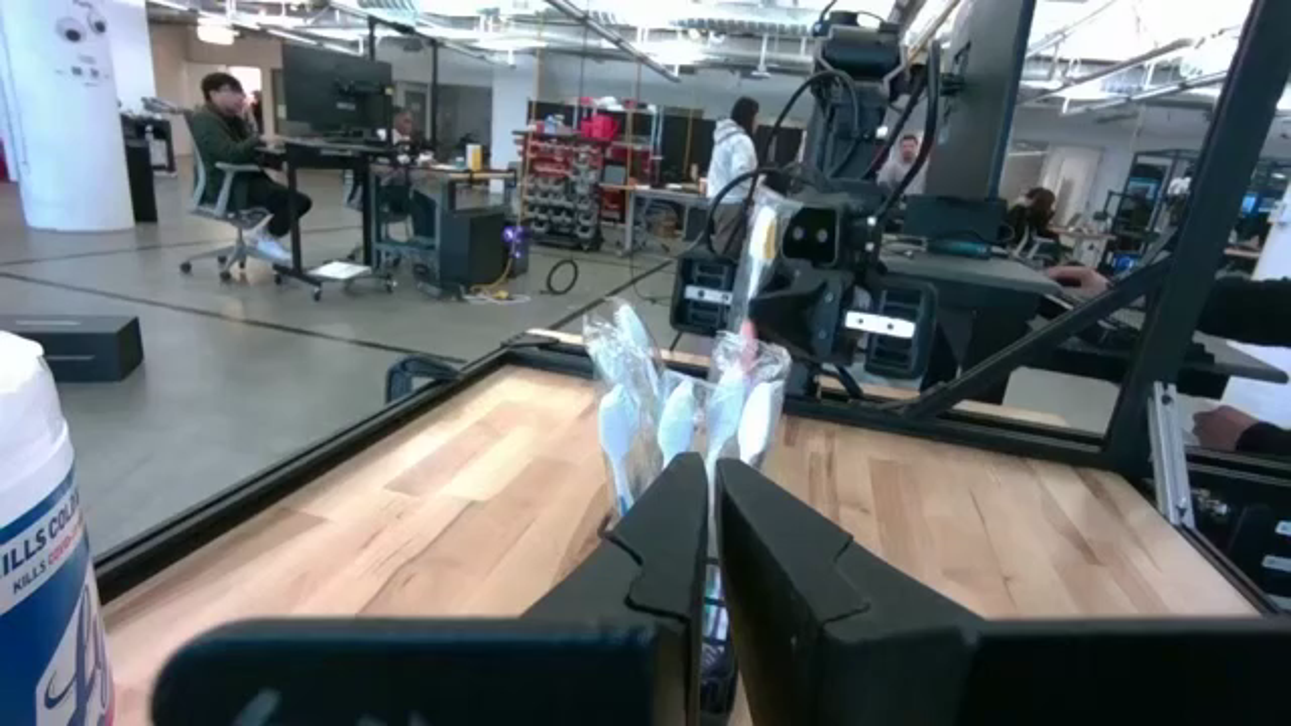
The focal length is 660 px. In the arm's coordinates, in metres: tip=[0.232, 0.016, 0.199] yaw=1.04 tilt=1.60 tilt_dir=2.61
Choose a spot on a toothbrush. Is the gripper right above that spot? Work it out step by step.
Toothbrush: pixel (616, 404)
Going straight down, the gripper lands: below the picture
Offset right in the picture ≈ -0.020 m
Offset up in the picture ≈ 0.153 m
Picture right, in the arm's axes = (cos(yaw), sin(yaw)) = (cos(1.04), sin(1.04)) = (0.506, 0.862)
Picture up, in the arm's axes = (-sin(yaw), cos(yaw)) = (-0.862, 0.506)
Move = offset right × picture right + offset up × picture up = -0.020 × (0.506, 0.862) + 0.153 × (-0.862, 0.506) = (-0.142, 0.060) m
New position = tip + move = (0.232, 0.016) + (-0.142, 0.060) = (0.090, 0.076) m
Distance to move = √((-0.142)² + 0.060²) = 0.154 m
Lined up (within 0.02 m)? 0.154 ≥ 0.02, so no
